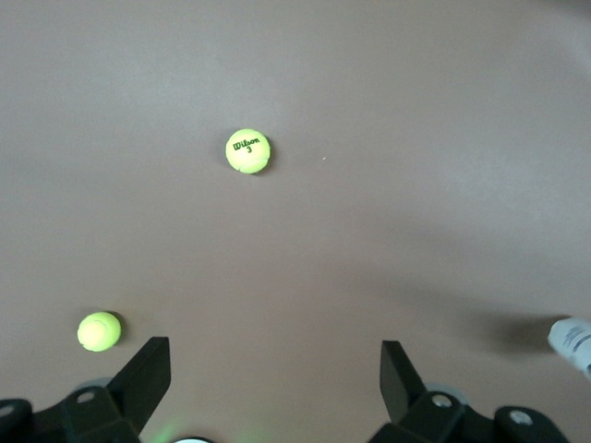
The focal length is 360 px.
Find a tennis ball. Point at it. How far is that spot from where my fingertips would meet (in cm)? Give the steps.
Where the fingertips would meet: pixel (275, 360), depth ≈ 16.4 cm
Tennis ball: pixel (247, 147), depth ≈ 54.1 cm
Ahead = object depth − fingertip depth = 54.1 − 16.4 = 37.7 cm
Right of the fingertips ≈ -6.7 cm
Down from the fingertips ≈ -18.1 cm
Straight-line distance = √(ahead² + right² + down²) = √(37.7² + (-6.7)² + (-18.1)²) = 42.4 cm
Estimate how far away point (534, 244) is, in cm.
61.3
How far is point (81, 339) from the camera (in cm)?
61.9
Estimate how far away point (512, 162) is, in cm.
58.9
